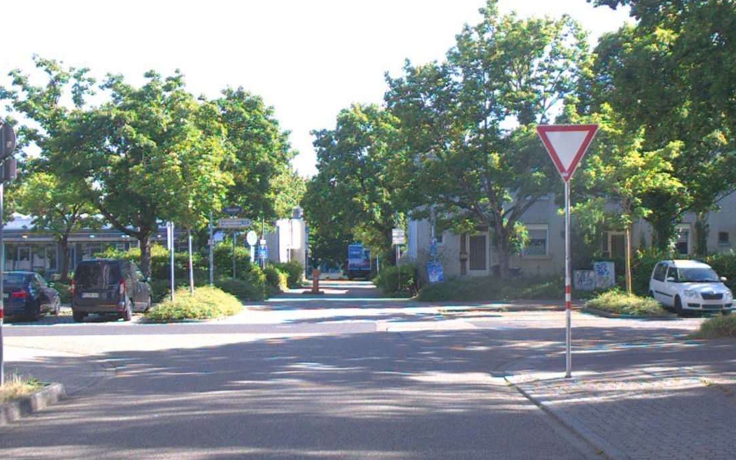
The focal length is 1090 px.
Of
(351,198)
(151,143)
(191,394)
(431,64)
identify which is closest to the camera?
(191,394)

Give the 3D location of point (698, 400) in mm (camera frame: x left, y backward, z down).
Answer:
(-3463, -11276, 1705)

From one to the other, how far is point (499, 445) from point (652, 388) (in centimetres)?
375

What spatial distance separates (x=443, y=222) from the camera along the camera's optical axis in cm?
4539

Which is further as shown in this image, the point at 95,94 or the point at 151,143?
the point at 95,94

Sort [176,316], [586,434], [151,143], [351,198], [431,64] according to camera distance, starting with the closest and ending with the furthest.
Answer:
1. [586,434]
2. [176,316]
3. [151,143]
4. [431,64]
5. [351,198]

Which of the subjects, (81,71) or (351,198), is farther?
(351,198)

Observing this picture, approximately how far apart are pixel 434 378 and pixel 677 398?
3.93 metres

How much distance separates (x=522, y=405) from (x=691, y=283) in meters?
22.3

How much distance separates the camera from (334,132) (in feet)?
255

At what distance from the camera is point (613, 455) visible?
8.78 m

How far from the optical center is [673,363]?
1487 cm

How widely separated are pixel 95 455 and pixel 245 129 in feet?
114

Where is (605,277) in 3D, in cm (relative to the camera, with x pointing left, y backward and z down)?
(-920, -4168, 173)

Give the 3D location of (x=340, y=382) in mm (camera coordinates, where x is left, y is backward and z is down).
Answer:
(358, -14020, 1886)

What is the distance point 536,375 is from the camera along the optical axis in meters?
14.8

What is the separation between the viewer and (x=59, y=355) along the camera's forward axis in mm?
19813

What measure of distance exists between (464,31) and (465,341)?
80.5 ft

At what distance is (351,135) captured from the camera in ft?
251

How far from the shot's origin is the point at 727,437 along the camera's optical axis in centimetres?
911

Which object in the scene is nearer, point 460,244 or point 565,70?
point 565,70

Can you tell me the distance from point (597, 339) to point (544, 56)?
2081 centimetres

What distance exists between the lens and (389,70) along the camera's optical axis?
41.7m
